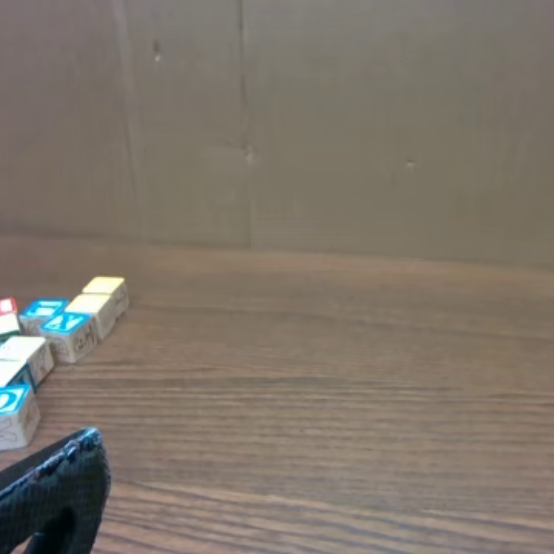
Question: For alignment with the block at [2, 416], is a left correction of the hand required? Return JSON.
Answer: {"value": true}

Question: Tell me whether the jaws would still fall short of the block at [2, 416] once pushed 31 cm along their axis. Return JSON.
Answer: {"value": false}

